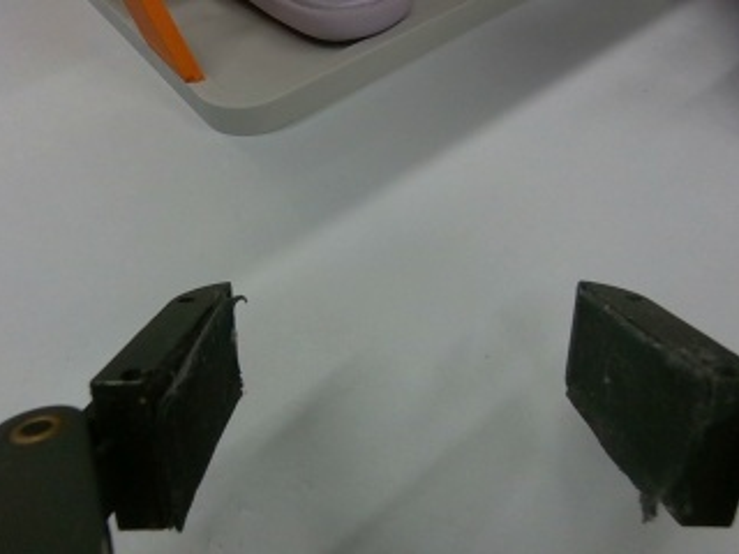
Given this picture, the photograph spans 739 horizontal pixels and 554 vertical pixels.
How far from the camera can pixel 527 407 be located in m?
0.118

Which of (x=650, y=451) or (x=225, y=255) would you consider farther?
(x=225, y=255)

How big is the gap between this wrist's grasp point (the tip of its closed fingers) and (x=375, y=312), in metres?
0.023

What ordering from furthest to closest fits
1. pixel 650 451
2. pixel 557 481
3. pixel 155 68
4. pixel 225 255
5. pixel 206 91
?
1. pixel 155 68
2. pixel 206 91
3. pixel 225 255
4. pixel 557 481
5. pixel 650 451

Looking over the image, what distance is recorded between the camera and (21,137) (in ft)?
0.628

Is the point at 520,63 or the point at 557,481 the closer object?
the point at 557,481

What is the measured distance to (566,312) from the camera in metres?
0.132

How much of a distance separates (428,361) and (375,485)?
0.107ft

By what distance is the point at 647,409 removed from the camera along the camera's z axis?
74 millimetres

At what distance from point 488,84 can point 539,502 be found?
0.148 m

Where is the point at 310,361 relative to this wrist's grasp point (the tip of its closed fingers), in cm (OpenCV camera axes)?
(-2.4, 1.4, 1.5)

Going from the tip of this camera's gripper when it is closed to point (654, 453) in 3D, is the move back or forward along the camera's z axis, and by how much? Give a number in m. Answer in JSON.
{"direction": "back", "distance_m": 0.041}

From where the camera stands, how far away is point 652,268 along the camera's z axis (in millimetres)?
138

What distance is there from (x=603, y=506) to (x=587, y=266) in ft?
0.207

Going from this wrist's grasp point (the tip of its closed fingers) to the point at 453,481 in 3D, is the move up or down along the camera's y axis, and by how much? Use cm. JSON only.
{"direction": "down", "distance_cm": 3.7}

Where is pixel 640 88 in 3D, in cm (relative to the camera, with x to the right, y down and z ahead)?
(9.9, -6.9, 18.3)

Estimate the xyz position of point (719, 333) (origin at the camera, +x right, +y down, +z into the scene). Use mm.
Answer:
(88, 14, 126)

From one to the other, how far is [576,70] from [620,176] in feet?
0.190

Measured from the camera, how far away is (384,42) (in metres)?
0.190

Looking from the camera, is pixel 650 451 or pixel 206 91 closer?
pixel 650 451

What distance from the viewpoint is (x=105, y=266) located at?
0.151 m

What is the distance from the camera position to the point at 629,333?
7.6 centimetres

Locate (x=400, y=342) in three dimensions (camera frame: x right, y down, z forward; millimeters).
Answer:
(8, 17, 130)

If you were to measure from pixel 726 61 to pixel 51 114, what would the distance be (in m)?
0.263

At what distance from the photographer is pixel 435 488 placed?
0.109 m

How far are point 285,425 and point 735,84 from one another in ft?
0.643

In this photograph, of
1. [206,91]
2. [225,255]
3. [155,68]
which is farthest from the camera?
[155,68]
